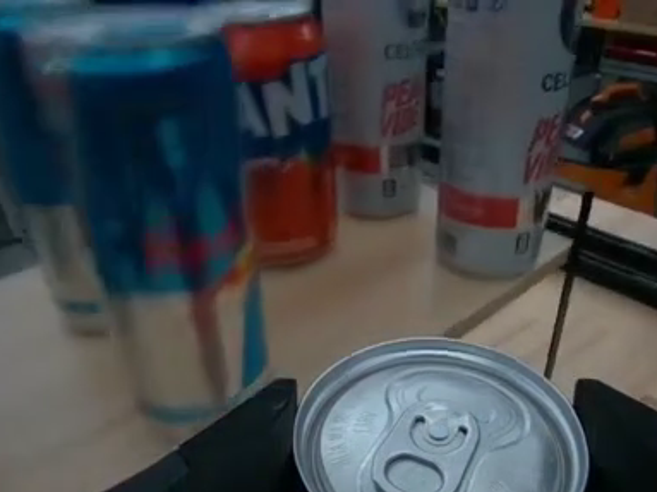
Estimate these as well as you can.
(1) Does the TCP fall short of the red can at <273, 33> after 280 mm along its heading? Yes or no?
Solution: no
(2) how much do we translate the arm in the plane perpendicular to the gripper's axis to target the silver can at <510, 36>
Roughly is fine.
Solution: right: 39 mm, up: 84 mm
(3) Measure how far the blue can at <156, 138> is from the gripper's fingertips. Roughly is fine.
Solution: 98 mm
(4) how much to move the arm left or right and up or down so it lines up with the red can at <273, 33>
Roughly is fine.
Solution: left: 57 mm, up: 87 mm
